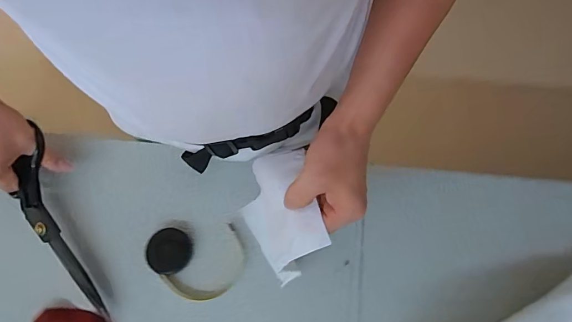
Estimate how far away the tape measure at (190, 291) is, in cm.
45.6
